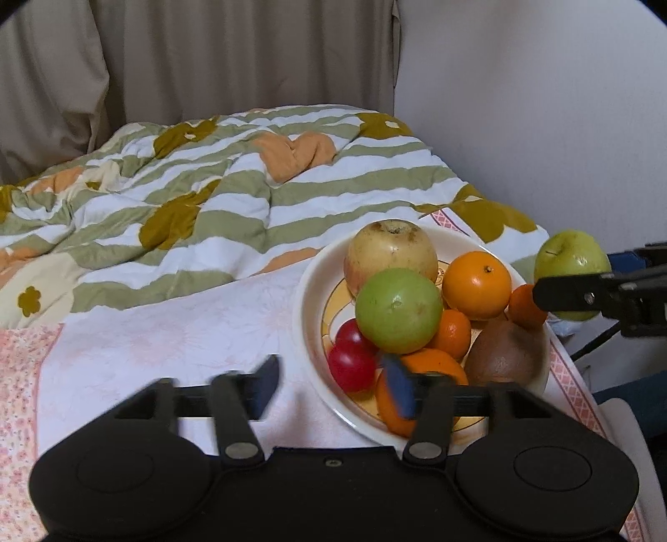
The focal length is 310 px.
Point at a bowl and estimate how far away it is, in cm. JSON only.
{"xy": [323, 302], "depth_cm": 24.2}
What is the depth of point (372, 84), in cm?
111.7
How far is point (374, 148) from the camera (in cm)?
78.3
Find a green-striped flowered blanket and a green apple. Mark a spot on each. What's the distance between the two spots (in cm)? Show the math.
Green-striped flowered blanket: pixel (188, 207), depth ≈ 56.7 cm
Green apple: pixel (399, 305), depth ≈ 16.8 cm
Difference across the image ≈ 37.4 cm
Depth difference = 56.7 - 16.8 = 39.9 cm
Total distance = √(difference across the image² + depth difference²) = √(37.4² + 39.9²) = 54.7 cm
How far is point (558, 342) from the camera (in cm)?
22.9
